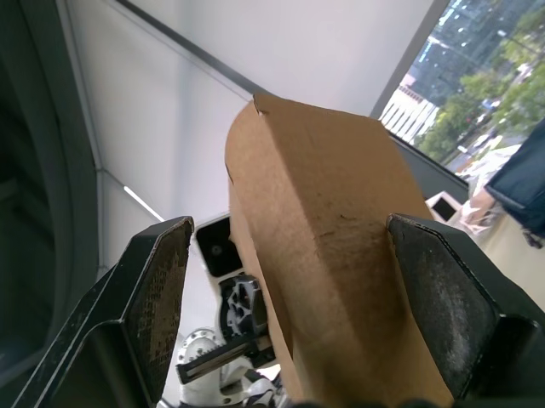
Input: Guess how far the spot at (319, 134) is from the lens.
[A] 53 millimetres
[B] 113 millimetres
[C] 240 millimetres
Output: [B]
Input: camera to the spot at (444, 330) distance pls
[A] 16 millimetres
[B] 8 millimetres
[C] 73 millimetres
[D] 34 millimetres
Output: [C]
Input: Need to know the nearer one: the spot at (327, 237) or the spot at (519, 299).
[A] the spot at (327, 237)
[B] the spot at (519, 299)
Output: [B]
